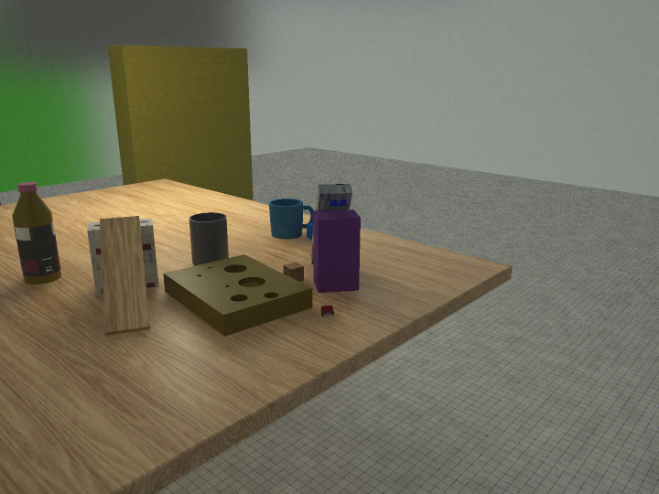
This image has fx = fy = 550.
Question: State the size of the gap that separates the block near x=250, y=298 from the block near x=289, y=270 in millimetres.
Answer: 33 mm.

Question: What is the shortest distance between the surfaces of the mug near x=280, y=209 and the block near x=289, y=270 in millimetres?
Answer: 233 mm.

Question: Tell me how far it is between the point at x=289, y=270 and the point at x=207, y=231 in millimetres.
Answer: 190 mm.

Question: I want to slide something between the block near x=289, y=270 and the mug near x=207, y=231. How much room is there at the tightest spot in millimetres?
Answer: 148 mm.

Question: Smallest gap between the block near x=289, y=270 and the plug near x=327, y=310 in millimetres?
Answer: 129 mm.

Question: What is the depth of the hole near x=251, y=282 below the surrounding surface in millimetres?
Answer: 10 mm.

